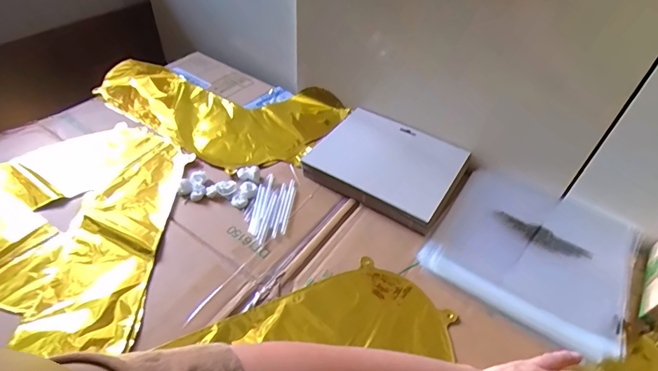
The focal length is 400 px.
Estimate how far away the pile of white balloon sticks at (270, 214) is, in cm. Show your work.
Edges: (273, 176), (255, 241)
True size ≈ 8.8 cm
Size in the image = sqrt((273 - 255)^2 + (241 - 176)^2) = 67 px
Distance from the camera = focal length * true size / size in the image = 400 * 8.8 / 67 = 52.5 cm
